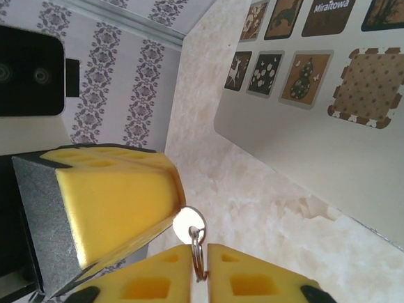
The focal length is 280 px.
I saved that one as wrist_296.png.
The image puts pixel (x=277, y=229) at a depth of 301 mm.
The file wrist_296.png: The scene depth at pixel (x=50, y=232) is 98 mm.
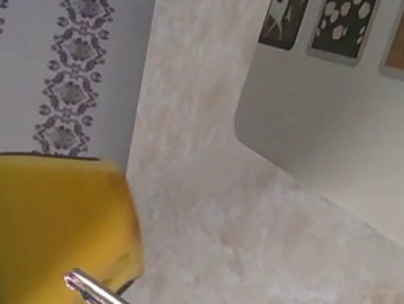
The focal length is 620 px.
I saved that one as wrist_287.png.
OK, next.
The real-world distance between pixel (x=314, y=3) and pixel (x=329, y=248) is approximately 151 mm.
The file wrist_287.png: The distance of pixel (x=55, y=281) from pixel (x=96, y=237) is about 17 mm.
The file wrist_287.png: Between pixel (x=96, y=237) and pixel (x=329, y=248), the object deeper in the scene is pixel (x=329, y=248).
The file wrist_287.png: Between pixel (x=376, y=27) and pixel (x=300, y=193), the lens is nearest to pixel (x=376, y=27).
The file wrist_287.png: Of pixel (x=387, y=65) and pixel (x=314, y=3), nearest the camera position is pixel (x=387, y=65).
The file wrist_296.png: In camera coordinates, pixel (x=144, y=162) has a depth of 105 mm.
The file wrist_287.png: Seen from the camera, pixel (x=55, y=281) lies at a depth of 148 mm.
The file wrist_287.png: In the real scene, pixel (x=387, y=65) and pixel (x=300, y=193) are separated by 193 mm, point to point.
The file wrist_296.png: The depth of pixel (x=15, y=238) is 121 mm.
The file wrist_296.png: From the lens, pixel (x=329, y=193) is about 153 mm away.
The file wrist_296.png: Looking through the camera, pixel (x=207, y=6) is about 676 mm away.
